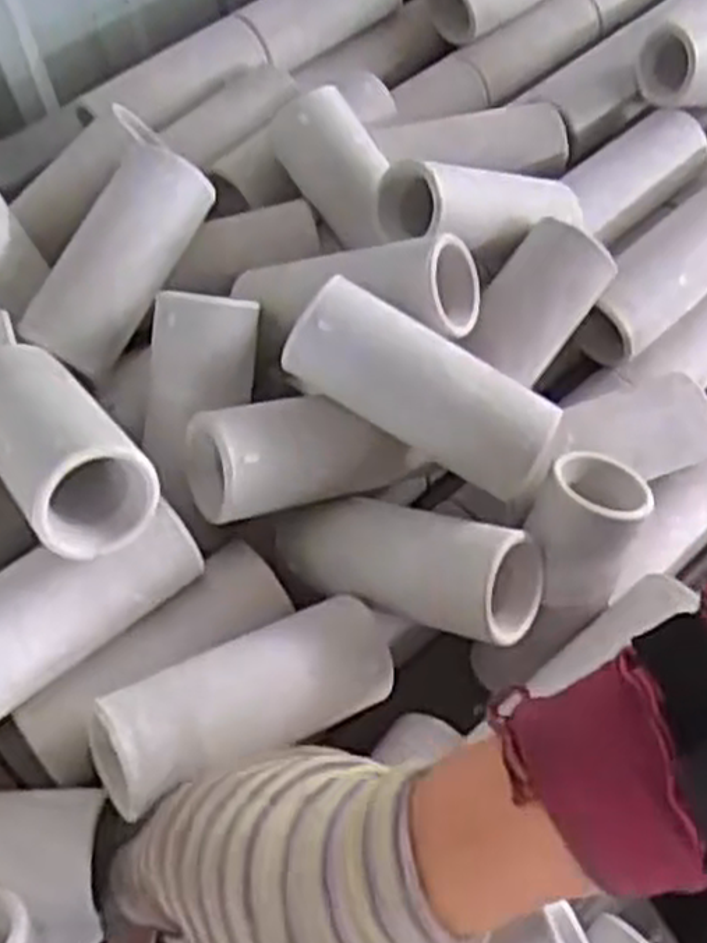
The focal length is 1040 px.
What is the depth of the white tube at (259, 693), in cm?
35.6
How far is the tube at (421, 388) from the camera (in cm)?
38.2
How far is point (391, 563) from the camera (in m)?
0.370
